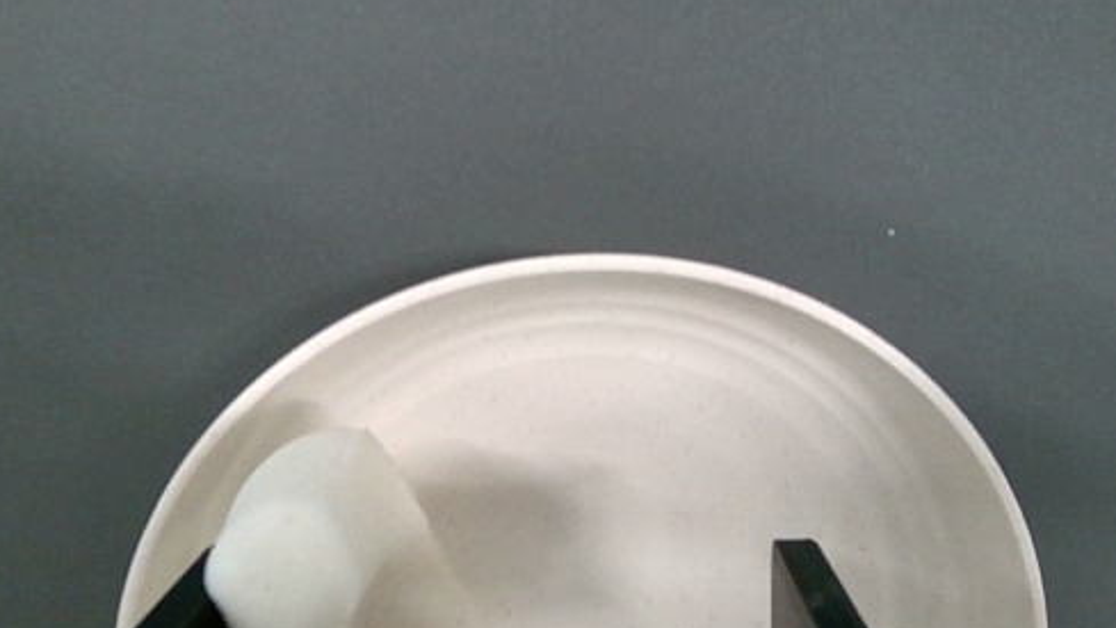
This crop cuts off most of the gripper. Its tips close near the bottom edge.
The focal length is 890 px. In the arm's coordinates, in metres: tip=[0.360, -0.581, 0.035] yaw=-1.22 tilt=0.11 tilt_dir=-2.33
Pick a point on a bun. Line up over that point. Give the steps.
Bun: at (327, 585)
Where the gripper would land: (519, 514)
Error right in the picture ~ -0.028 m
Error up in the picture ~ 0.020 m, after correcting for the viewing angle (in raw pixels, the point is below the landing spot)
Picture right, in the arm's axes = (cos(yaw), sin(yaw)) = (cos(-1.22), sin(-1.22)) = (0.344, -0.939)
Picture up, in the arm's axes = (-sin(yaw), cos(yaw)) = (0.939, 0.344)
Move = error right * picture right + error up * picture up = -0.028 * (0.344, -0.939) + 0.020 * (0.939, 0.344) = (0.009, 0.033) m
Target = tip + move = (0.360, -0.581) + (0.009, 0.033) = (0.369, -0.548) m
Length of the move = sqrt(0.009**2 + 0.033**2) = 0.034 m
Lined up to begin with (within 0.02 m)? 0.034 >= 0.02, so no
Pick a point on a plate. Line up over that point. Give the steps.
Plate: at (704, 419)
Where the gripper would land: (519, 514)
Error right in the picture ~ 0.042 m
Error up in the picture ~ 0.021 m
Picture right, in the arm's axes = (cos(yaw), sin(yaw)) = (cos(-1.22), sin(-1.22)) = (0.344, -0.939)
Picture up, in the arm's axes = (-sin(yaw), cos(yaw)) = (0.939, 0.344)
Move = error right * picture right + error up * picture up = 0.042 * (0.344, -0.939) + 0.021 * (0.939, 0.344) = (0.034, -0.032) m
Target = tip + move = (0.360, -0.581) + (0.034, -0.032) = (0.394, -0.613) m
Length of the move = sqrt(0.034**2 + (-0.032)**2) = 0.047 m
Lined up to begin with (within 0.02 m)? 0.047 >= 0.02, so no
